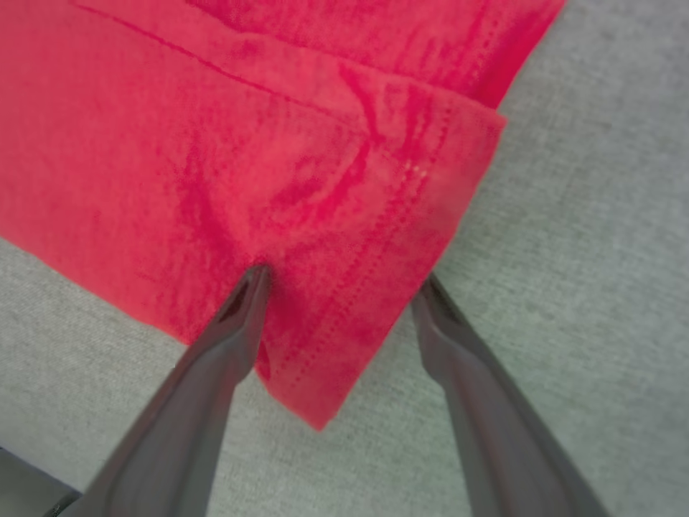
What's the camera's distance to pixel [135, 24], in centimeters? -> That's 9.1 cm.
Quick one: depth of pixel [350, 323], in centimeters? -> About 10.1 cm.
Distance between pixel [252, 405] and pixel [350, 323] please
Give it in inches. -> Best guess: 1.8 in.
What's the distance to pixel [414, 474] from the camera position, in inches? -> I'd estimate 4.4 in.
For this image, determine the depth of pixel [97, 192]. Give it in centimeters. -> The depth is 10.2 cm.
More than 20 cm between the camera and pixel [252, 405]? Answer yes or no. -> no
